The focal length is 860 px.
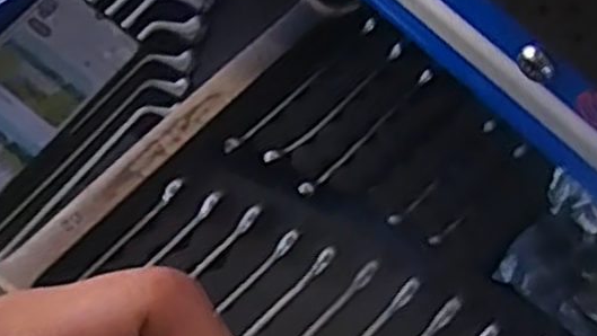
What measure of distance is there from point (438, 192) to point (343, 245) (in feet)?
0.240

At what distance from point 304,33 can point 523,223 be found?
19.2 centimetres

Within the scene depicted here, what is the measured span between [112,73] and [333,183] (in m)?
0.161

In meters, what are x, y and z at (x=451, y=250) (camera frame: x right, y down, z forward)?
(0.097, 0.052, 0.543)

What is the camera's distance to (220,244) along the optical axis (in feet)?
1.742

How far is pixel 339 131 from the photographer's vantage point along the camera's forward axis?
1.861ft

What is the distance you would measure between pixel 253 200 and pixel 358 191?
0.225 feet

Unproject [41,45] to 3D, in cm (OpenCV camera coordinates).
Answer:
(-16.5, -7.8, 55.1)

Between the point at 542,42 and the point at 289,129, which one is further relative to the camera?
the point at 289,129

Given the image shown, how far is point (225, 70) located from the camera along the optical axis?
562 mm

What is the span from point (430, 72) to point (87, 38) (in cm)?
23.0

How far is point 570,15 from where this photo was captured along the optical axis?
42.3cm

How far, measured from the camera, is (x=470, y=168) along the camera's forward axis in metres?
0.565

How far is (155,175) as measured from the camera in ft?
1.745

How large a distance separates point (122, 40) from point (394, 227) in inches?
8.55

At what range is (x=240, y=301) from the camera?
0.519m

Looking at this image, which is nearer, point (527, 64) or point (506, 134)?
point (527, 64)

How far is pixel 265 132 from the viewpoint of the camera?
56.2 cm

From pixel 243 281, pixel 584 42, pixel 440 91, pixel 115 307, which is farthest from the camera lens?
pixel 440 91

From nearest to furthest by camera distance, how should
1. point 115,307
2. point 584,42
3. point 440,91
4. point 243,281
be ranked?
1. point 115,307
2. point 584,42
3. point 243,281
4. point 440,91

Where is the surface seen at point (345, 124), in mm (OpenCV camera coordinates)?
(31, -29, 569)

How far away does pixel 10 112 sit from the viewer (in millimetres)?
542

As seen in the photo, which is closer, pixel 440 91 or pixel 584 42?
pixel 584 42
